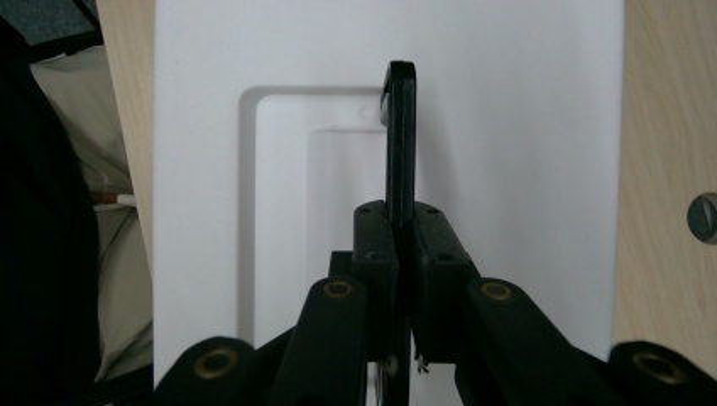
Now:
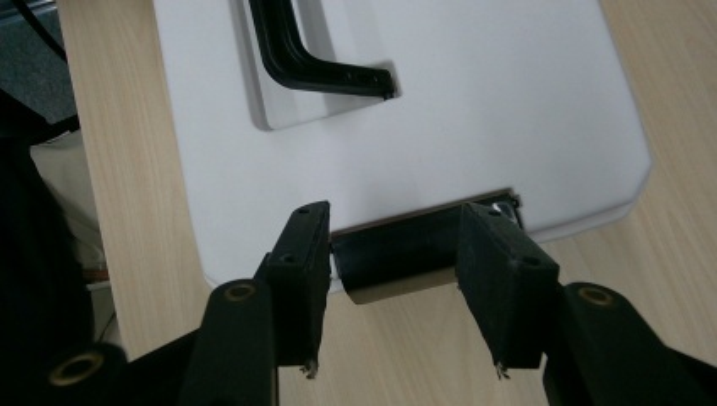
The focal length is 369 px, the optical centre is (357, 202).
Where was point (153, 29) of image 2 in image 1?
out of view
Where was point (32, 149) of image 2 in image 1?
[33, 68]
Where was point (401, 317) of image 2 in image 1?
hidden
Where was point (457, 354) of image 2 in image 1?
hidden
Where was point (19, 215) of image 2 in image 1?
[28, 132]
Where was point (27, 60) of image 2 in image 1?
out of view
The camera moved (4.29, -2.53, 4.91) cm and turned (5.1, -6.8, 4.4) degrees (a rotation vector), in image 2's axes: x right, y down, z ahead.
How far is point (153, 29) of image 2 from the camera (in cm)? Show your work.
Match in image 1: out of view, so can't triangulate
Depth ≈ 31.7 cm
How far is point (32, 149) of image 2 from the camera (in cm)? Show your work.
Match in image 1: (33, 68)
Lens distortion: small
Corrected for the turn = (33, 68) rotated by (-5.1, 6.8, -4.4) degrees = (103, 135)
Disparity in x = 103 - 32 = 71 px
Pixels from centre = 103 - 357 = -254 px
Depth = (focal length * move right - pixels from centre * move ahead) / disparity = (369 * 4.29 - (-254) * 4.91) / 71 = (1583.01 - (-1247.14)) / 71 = 2830.15 / 71 = 39.9 cm
